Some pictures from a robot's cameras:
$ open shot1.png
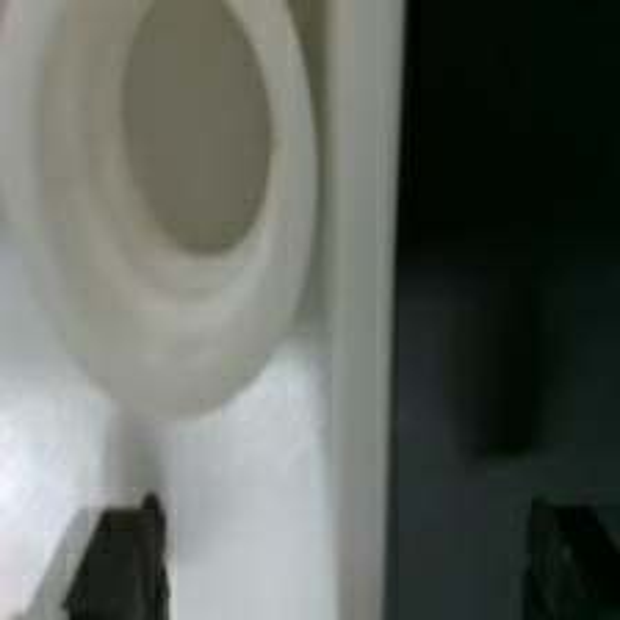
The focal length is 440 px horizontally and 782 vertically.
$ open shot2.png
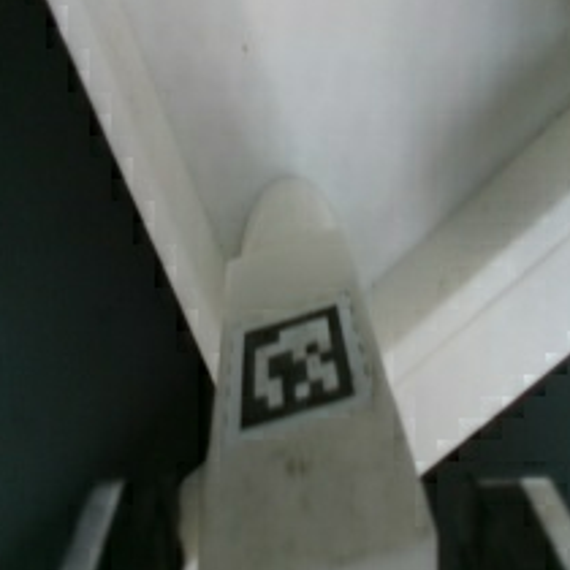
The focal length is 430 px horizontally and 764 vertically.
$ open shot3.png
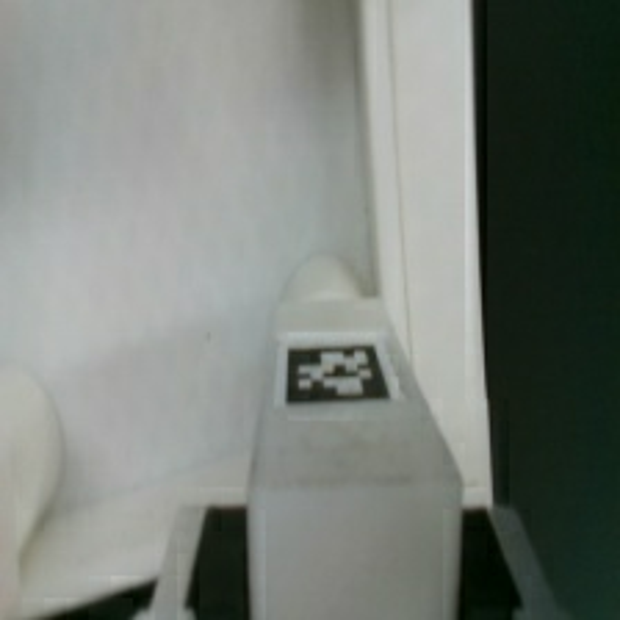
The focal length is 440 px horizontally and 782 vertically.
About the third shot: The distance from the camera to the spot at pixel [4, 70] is 0.14 meters.
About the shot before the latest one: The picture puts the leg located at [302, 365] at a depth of 0.08 meters.
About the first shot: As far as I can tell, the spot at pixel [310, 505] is 0.09 meters from the camera.
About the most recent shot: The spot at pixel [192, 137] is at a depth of 0.14 meters.
